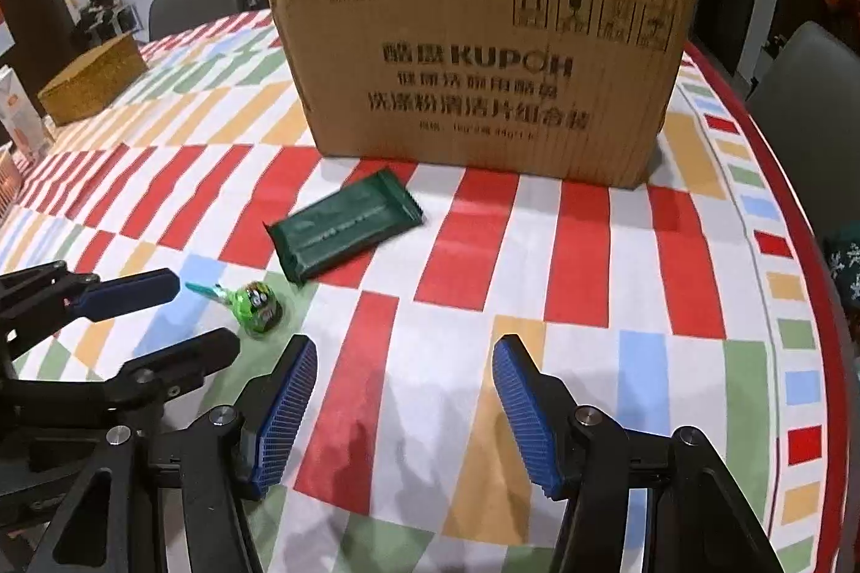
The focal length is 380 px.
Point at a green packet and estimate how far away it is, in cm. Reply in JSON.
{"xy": [373, 209], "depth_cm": 22.6}
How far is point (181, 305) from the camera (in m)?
0.210
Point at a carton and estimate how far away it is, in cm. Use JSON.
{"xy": [496, 46], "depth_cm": 17.0}
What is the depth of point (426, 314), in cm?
19.0
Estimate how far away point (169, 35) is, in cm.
72.4
